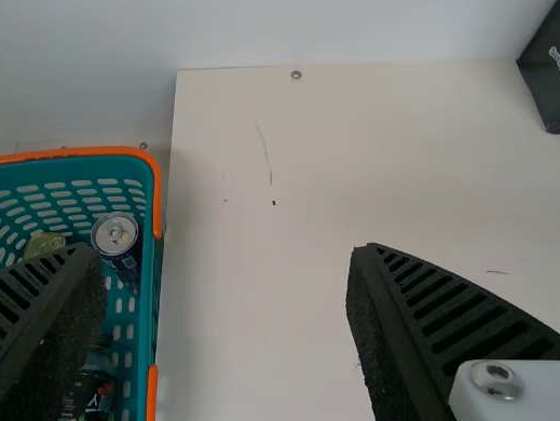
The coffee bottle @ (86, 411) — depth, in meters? 0.454m or so.
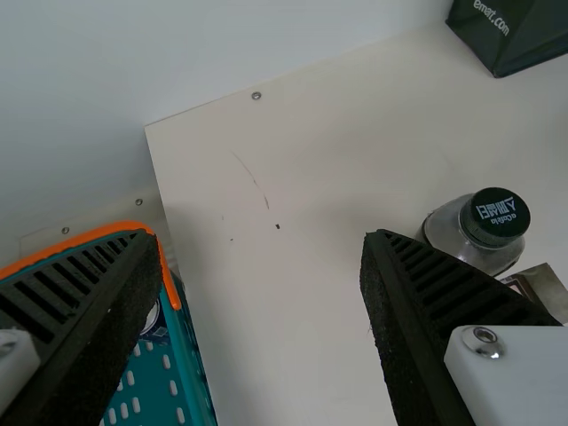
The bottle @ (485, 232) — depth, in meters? 0.227m or so.
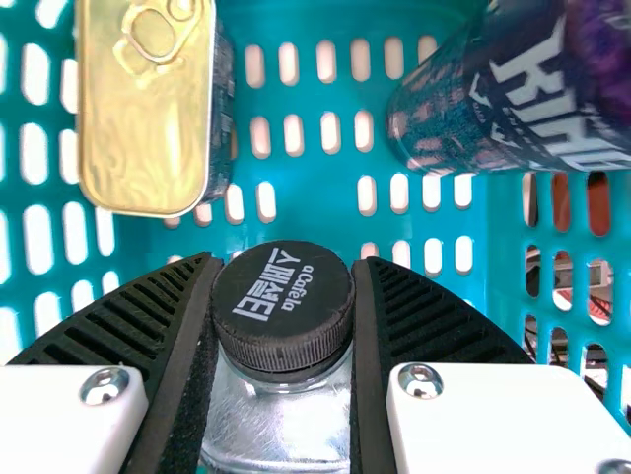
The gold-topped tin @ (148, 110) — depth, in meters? 0.155m or so.
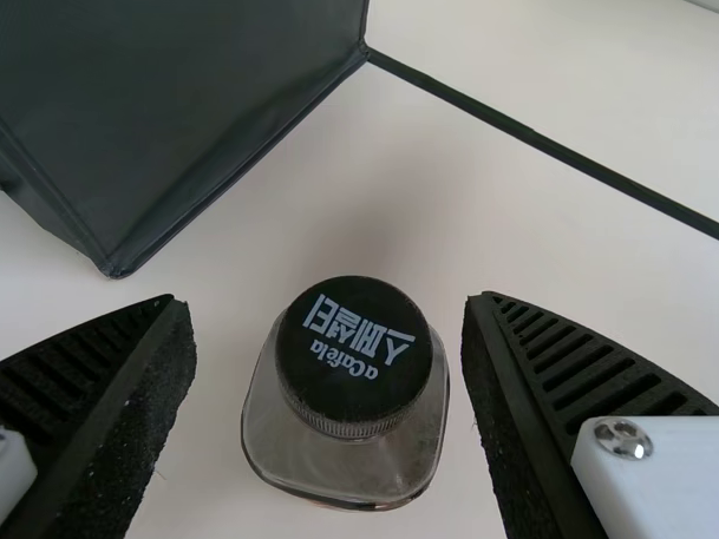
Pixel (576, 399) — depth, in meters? 0.082m or so.
